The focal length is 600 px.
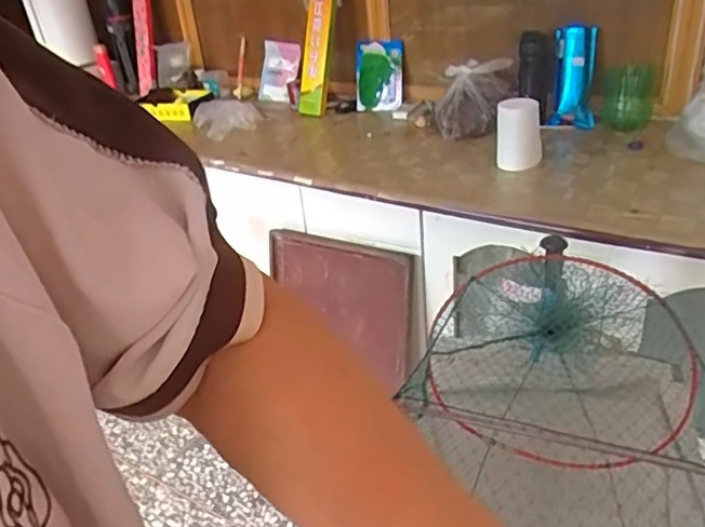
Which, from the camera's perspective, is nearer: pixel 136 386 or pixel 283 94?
pixel 136 386

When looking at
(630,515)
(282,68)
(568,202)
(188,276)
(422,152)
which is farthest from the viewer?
(282,68)

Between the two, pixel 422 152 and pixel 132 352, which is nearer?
pixel 132 352

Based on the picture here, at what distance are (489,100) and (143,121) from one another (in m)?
1.207

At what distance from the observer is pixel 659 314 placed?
0.766 meters

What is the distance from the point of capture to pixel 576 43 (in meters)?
1.235

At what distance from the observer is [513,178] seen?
1152 millimetres

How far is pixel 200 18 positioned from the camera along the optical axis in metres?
1.788

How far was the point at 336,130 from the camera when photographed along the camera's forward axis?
4.843 ft

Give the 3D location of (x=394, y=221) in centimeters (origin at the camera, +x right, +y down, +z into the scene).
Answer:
(8.2, -8.2, 119.1)

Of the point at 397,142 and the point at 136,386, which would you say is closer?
the point at 136,386

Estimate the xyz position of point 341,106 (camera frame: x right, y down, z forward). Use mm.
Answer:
(-30, -421, 1619)

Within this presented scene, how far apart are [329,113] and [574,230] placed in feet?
2.637

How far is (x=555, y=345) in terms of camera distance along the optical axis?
0.641m

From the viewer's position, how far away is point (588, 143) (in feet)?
4.195

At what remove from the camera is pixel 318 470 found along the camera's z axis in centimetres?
22.1

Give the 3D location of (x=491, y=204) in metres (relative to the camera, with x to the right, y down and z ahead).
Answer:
(0.243, -0.103, 1.059)

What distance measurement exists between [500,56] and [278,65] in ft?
2.082

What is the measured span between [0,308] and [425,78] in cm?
148.9

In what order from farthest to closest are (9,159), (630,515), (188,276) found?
1. (630,515)
2. (188,276)
3. (9,159)

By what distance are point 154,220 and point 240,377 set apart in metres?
0.071

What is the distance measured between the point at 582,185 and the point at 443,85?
0.456m

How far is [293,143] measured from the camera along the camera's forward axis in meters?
1.464
